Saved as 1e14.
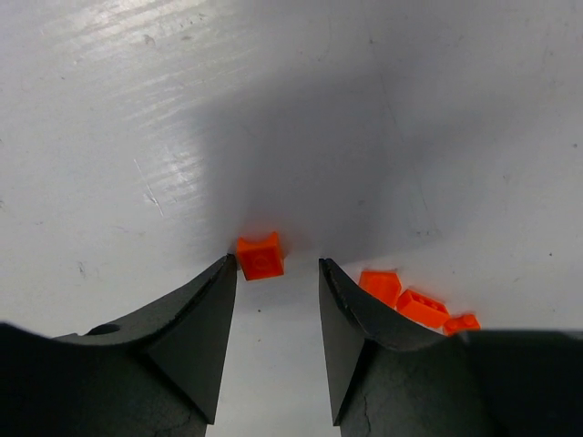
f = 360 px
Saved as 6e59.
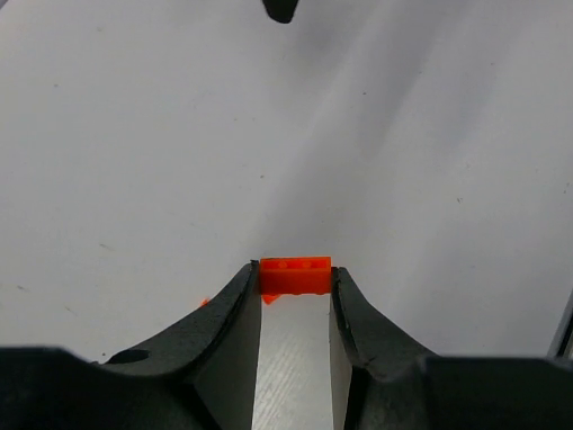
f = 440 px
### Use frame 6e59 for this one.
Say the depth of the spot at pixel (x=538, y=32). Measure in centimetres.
41.5 cm

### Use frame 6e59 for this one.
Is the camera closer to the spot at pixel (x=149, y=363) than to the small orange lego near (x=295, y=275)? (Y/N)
Y

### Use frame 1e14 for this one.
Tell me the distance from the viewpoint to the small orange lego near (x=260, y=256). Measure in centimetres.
14.1 cm

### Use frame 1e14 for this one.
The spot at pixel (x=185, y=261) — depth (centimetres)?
15.1 cm

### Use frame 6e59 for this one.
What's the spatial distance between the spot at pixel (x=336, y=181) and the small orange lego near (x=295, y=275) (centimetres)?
26.7 cm

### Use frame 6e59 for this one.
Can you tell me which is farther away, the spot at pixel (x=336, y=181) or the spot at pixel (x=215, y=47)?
The spot at pixel (x=215, y=47)

